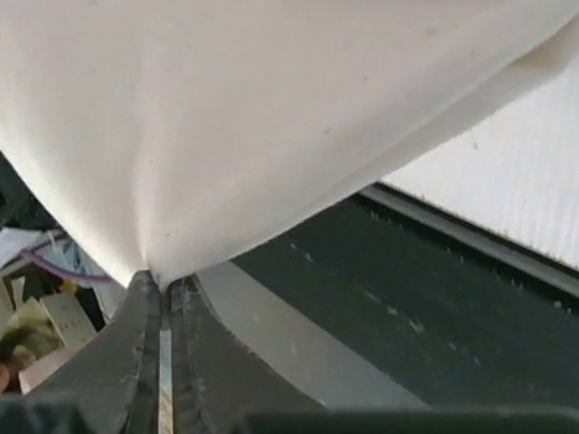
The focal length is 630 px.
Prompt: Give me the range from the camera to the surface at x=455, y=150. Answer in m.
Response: 0.307 m

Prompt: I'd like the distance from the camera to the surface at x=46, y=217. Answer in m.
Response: 0.517 m

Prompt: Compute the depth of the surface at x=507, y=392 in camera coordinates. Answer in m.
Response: 0.369 m

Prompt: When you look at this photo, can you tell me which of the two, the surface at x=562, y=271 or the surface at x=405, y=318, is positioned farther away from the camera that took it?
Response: the surface at x=405, y=318

